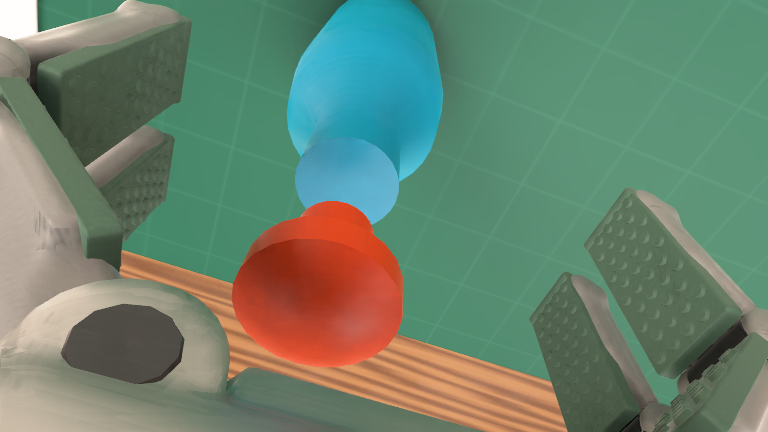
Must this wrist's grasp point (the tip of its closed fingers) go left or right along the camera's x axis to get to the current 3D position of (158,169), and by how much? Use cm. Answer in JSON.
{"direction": "left", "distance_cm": 5.7}

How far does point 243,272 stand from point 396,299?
31 millimetres

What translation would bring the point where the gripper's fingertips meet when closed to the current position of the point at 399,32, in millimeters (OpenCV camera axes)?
(5, -68, 67)

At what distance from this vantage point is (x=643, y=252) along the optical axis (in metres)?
0.110

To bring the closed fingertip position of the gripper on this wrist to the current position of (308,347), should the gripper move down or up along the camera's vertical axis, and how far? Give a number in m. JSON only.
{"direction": "down", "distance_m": 0.033}

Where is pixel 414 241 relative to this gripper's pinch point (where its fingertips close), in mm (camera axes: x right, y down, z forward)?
(22, 26, 237)

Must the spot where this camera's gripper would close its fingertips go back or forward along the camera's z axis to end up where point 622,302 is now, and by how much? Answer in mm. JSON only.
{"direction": "back", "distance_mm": 18}

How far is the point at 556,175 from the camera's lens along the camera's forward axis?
0.331 meters

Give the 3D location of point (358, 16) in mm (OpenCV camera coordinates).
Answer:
(-11, -85, 206)

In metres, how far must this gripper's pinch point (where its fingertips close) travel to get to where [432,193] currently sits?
0.217

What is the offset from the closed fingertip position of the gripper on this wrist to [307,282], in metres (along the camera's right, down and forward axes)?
(-0.016, 0.019, -0.037)

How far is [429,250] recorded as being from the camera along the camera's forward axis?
1.214 feet

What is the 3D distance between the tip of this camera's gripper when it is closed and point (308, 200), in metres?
0.033

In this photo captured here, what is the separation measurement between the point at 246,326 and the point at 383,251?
0.034 meters

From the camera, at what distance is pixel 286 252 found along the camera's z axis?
0.302 feet

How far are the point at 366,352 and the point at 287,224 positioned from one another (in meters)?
0.033

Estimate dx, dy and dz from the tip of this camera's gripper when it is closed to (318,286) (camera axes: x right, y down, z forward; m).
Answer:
(-0.014, 0.020, -0.037)

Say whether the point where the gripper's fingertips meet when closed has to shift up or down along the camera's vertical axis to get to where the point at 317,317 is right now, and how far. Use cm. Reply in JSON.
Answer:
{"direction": "down", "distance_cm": 2.6}

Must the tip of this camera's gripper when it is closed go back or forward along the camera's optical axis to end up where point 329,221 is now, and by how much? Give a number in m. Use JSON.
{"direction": "back", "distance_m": 0.032}

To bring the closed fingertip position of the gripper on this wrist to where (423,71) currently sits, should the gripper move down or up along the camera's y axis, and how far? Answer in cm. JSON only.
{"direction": "up", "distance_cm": 4.9}
